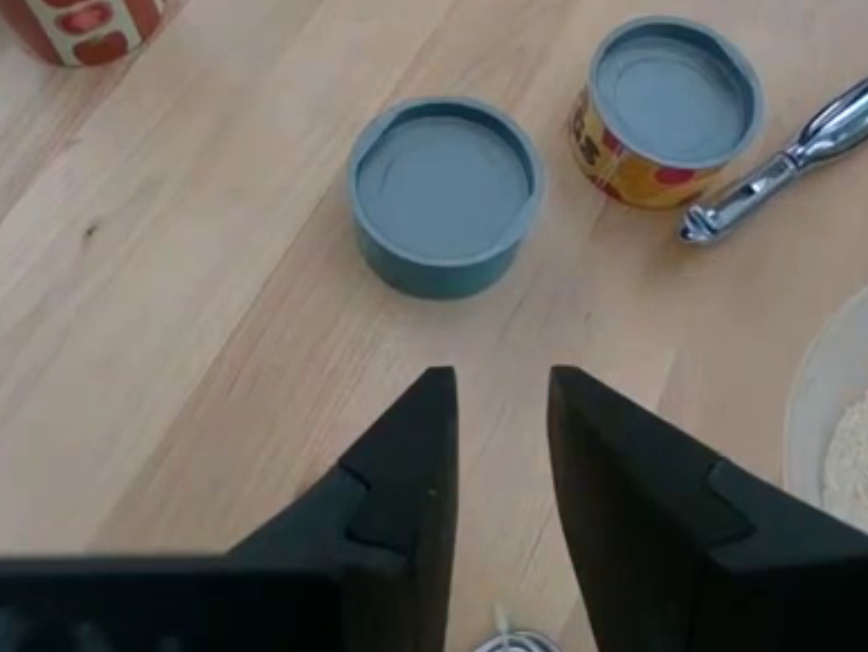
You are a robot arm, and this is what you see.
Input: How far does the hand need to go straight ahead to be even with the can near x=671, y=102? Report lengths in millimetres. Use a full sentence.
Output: Along the gripper's pointing direction, the can near x=671, y=102 lies ahead of the fingertips by 174 mm.
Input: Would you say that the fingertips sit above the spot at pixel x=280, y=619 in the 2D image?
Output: Yes.
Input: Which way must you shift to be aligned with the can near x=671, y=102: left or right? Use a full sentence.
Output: The side of the gripper that the can near x=671, y=102 is on is the right.
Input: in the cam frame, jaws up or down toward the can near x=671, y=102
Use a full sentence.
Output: In my own camera frame, to point at the can near x=671, y=102 I have to go up.
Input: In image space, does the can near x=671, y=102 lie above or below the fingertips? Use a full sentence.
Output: The can near x=671, y=102 appears above the fingertips in the photo.
